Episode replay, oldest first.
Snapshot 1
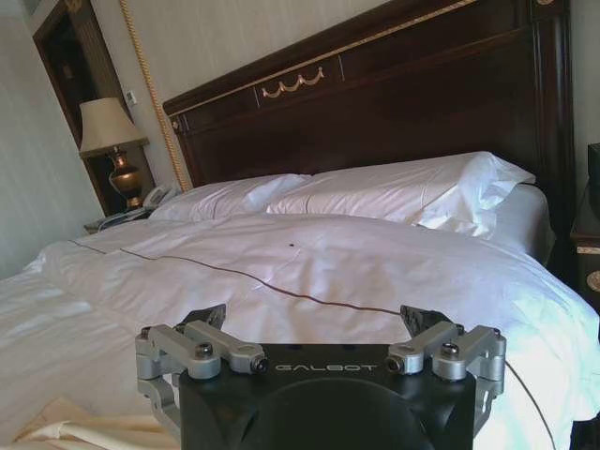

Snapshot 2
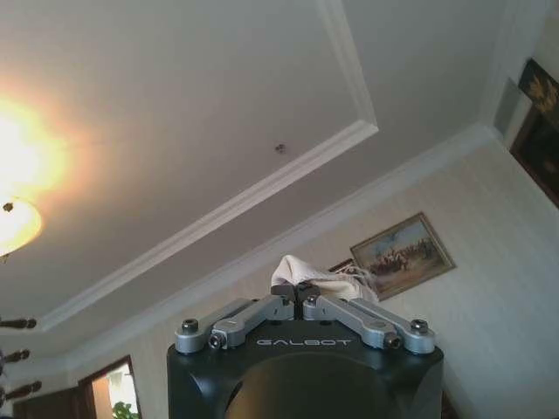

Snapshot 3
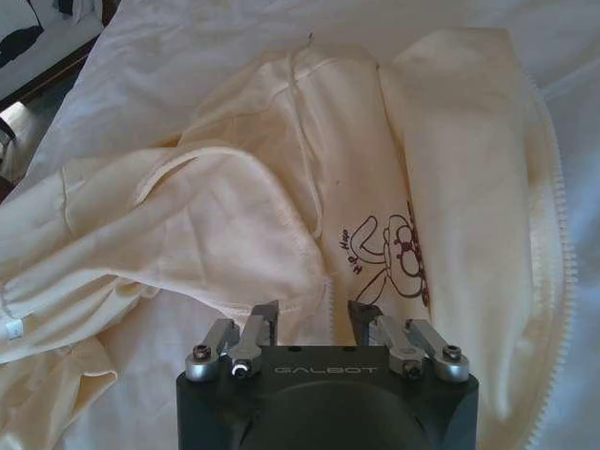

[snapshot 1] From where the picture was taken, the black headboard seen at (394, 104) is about one hundred thirty-one centimetres away.
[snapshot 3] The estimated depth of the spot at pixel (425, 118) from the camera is twenty-one centimetres.
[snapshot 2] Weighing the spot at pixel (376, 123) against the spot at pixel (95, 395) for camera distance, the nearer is the spot at pixel (376, 123).
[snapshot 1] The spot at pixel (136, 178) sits two hundred forty-eight centimetres from the camera.
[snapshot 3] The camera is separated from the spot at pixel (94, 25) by two hundred sixty-one centimetres.
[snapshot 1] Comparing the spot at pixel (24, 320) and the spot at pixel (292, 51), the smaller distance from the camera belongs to the spot at pixel (24, 320).
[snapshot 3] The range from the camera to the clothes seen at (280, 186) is twenty-seven centimetres.
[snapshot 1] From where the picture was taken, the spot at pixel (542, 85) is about one hundred one centimetres away.
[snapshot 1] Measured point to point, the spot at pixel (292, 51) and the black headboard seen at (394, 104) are fifty centimetres apart.
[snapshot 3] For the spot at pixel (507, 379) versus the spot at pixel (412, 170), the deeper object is the spot at pixel (412, 170).
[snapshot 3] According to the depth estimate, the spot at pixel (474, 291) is eighteen centimetres from the camera.
